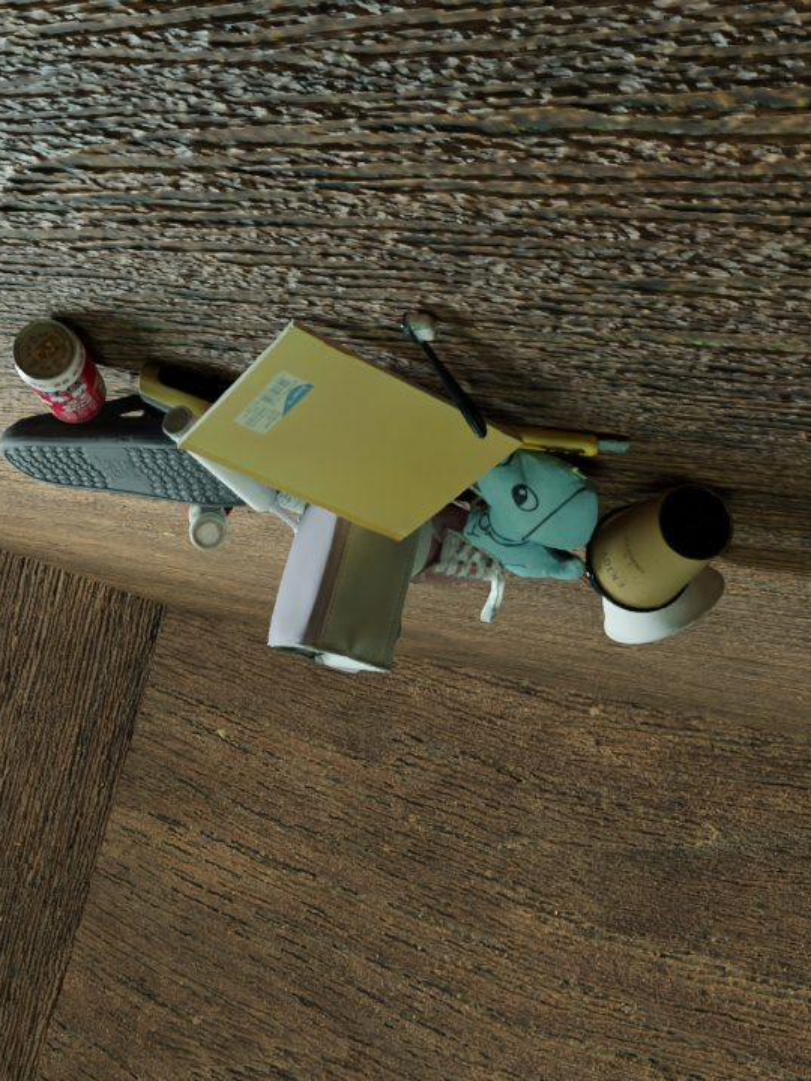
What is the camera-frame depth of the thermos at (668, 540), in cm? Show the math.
Edge pixels: (602, 595), (711, 489)
Actual size across the line of sight: about 12.1 cm
Size in pixels = sqrt((711 - 602)^2 + (595 - 489)^2) = 152 px
Focal length: about 1380 px
Distance = focal length * actual size / size in pixels = 1380 * 12.1 / 152 = 109.9 cm
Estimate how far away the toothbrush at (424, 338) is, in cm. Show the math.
Edge pixels: (405, 313), (487, 431)
Actual size across the line of sight: about 9.3 cm
Size in pixels = sqrt((487 - 405)^2 + (431 - 313)^2) = 144 px
Distance = focal length * actual size / size in pixels = 1380 * 9.3 / 144 = 89.1 cm
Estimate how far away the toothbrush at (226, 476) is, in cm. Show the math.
Edge pixels: (166, 413), (298, 523)
Actual size across the line of sight: about 14.4 cm
Size in pixels = sqrt((298 - 166)^2 + (523 - 413)^2) = 172 px
Distance = focal length * actual size / size in pixels = 1380 * 14.4 / 172 = 115.5 cm
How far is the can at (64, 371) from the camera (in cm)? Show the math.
Edge pixels: (23, 327), (99, 411)
Actual size across the line of sight: about 9.2 cm
Size in pixels = sqrt((99 - 23)^2 + (411 - 327)^2) = 113 px
Distance = focal length * actual size / size in pixels = 1380 * 9.2 / 113 = 112.4 cm
